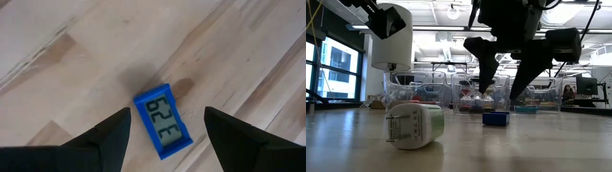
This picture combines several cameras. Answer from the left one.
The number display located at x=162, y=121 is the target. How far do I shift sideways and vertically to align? left by 0.4cm; down by 2.4cm
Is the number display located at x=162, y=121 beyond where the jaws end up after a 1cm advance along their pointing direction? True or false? true
